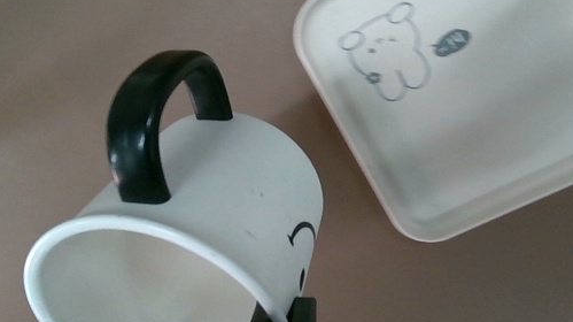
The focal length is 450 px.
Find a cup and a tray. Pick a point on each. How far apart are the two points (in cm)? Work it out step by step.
Cup: pixel (200, 232), depth ~ 12.5 cm
Tray: pixel (478, 69), depth ~ 33.5 cm
Difference across the image ~ 17.8 cm
Depth difference = 33.5 - 12.5 = 21.0 cm
Distance = sqrt(difference across the image**2 + depth difference**2) = sqrt(17.8**2 + 21.0**2) = 27.5 cm
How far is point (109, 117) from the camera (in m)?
0.123
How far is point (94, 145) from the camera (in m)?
0.384
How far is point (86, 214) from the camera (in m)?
0.126
